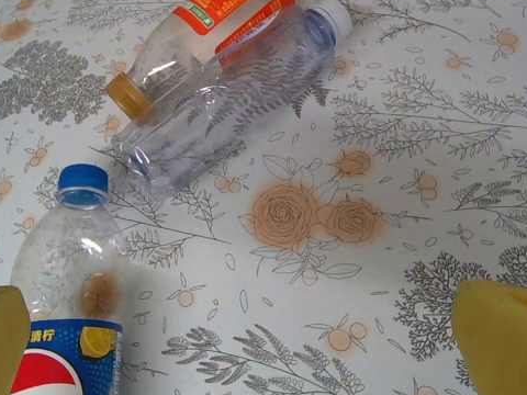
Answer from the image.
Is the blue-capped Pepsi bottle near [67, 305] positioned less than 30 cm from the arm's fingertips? Yes.
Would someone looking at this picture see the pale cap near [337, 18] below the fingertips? No.
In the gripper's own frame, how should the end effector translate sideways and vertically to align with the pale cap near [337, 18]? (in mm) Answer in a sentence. Aligning the claw with the pale cap near [337, 18] in the gripper's frame takes 71 mm to the right and 24 mm up.
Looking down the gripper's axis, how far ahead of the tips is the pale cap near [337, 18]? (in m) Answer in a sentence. Only counting the approach direction, the pale cap near [337, 18] is forward of the fingertip plane by 0.230 m.
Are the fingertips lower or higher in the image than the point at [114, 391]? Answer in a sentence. The fingertips are higher in the image.
